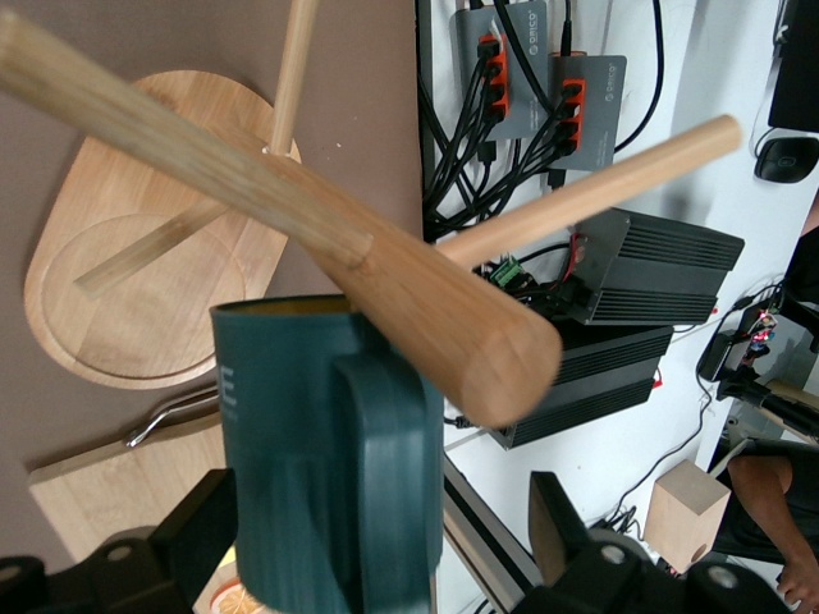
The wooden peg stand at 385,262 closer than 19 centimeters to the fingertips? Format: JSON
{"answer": true}
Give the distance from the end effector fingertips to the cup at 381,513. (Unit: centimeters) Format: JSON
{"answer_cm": 4.3}
